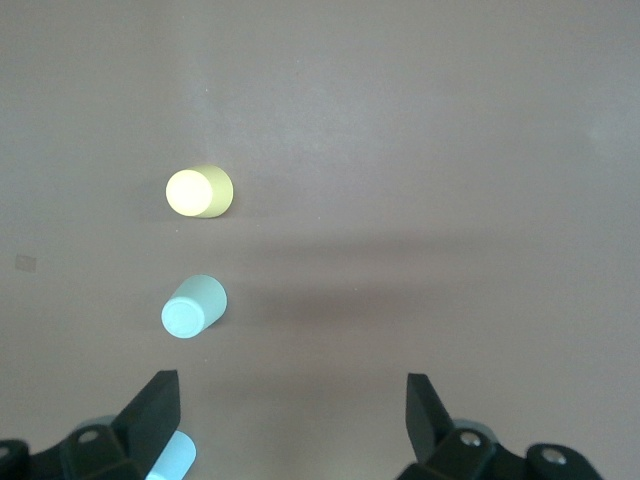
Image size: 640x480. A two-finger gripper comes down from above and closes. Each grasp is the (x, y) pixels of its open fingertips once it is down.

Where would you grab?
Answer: [[196, 161], [204, 222]]

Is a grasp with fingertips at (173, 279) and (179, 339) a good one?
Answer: Yes

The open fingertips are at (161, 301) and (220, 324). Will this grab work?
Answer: Yes

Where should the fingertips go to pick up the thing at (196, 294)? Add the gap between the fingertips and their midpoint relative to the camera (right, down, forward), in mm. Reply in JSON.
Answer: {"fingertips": [[170, 286], [215, 329]], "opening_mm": 84, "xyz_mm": [-175, 90, 523]}

